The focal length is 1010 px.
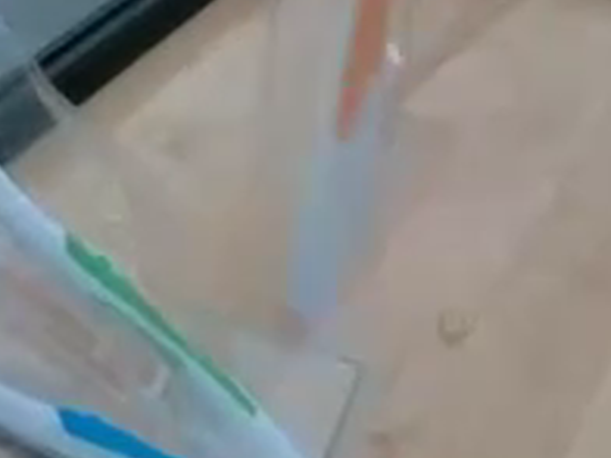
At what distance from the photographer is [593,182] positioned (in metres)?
0.387

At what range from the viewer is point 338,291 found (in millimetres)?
353

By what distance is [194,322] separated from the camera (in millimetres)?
349

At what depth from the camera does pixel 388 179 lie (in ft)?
1.306

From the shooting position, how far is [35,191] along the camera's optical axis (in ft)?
1.340

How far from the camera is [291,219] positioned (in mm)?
382

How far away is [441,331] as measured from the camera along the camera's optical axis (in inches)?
13.16

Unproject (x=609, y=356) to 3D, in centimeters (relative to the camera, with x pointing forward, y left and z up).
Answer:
(31.9, -9.9, -4.2)

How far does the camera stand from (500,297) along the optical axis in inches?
13.57

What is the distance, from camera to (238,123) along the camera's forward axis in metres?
0.435
